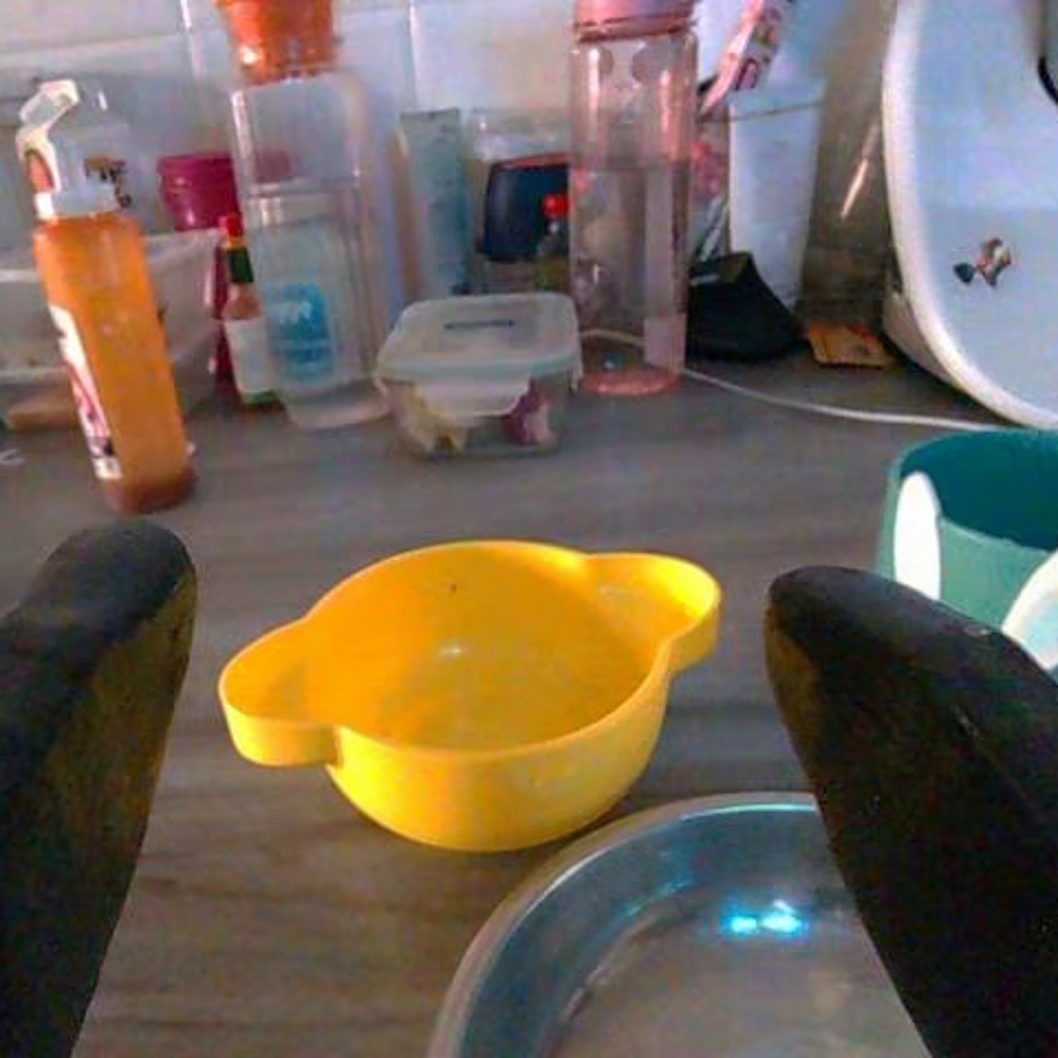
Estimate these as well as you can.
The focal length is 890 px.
(1) 10 in wide hole, the yellow bowl at pixel (472, 688) pass or not
Solution: Yes
(2) Could you estimate how far the white kitchen appliance at pixel (1006, 192) is from the camera? Round it.
Solution: The depth is 17 in.
(3) Find the real distance, not the image one, between the white kitchen appliance at pixel (1006, 192) and the yellow bowl at pixel (472, 688). Round it.
Solution: About 15 in.
